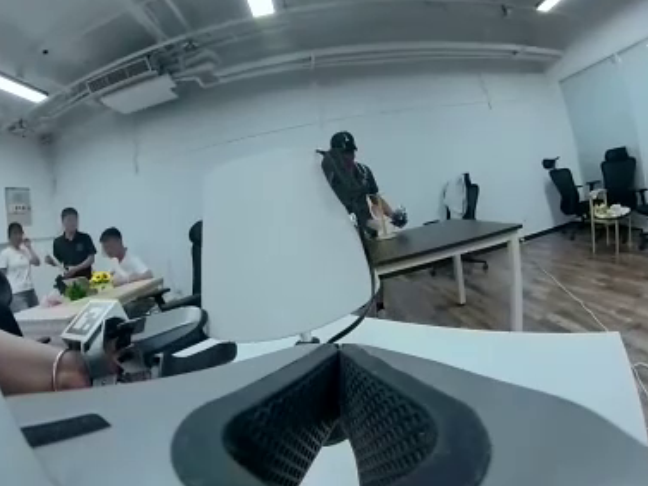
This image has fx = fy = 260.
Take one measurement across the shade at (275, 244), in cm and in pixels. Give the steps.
Real size ≈ 16.8 cm
Opposite edges: (203, 263), (353, 224)
Size in the image = √((353 - 203)² + (263 - 224)²) = 155 px
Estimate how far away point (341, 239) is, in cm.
26.3
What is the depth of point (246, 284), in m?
0.237
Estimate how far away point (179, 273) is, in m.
3.087
